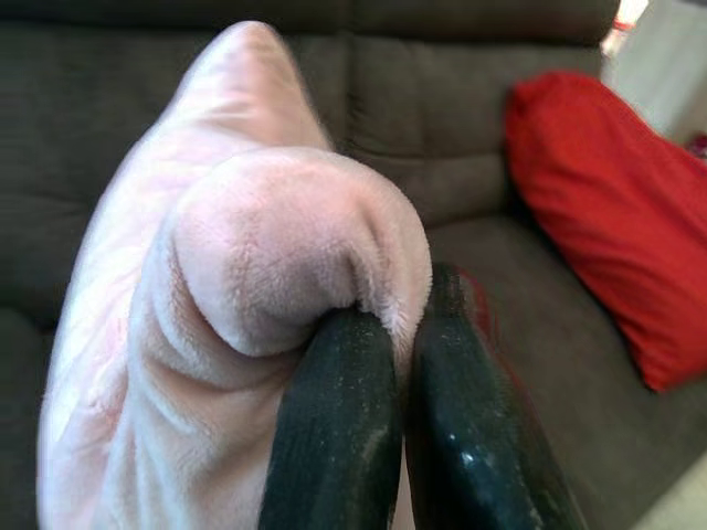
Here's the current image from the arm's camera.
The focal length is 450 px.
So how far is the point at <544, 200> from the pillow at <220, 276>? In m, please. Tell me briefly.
The distance from the point at <544, 200> to the pillow at <220, 276> is 0.86 m.
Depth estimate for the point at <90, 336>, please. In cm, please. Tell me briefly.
Along the camera's viewing axis, the point at <90, 336> is 14 cm out.
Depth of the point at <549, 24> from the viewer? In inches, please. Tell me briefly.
Along the camera's viewing axis, the point at <549, 24> is 33 in out.
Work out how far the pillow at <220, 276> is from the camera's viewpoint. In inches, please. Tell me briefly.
The pillow at <220, 276> lies at roughly 3 in from the camera.
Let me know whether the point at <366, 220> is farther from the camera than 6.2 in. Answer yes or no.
No.
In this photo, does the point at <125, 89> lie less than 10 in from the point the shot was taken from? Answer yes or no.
No.
